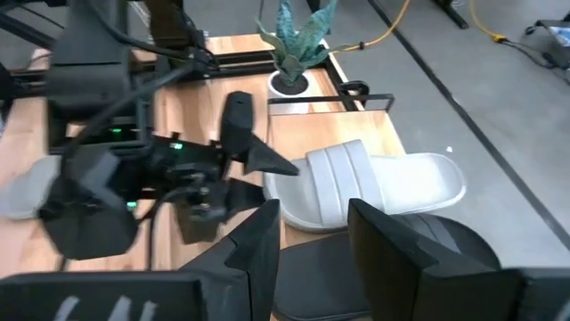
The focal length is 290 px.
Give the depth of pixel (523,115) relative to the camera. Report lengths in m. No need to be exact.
2.07 metres

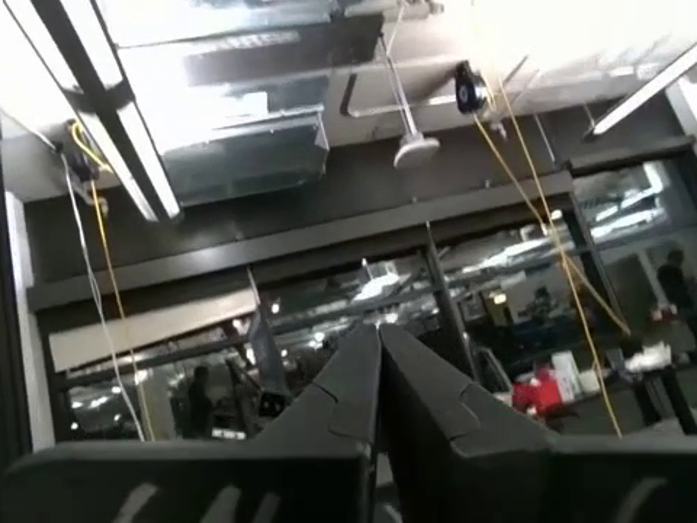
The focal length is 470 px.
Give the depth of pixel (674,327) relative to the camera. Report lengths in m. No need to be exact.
4.61 metres

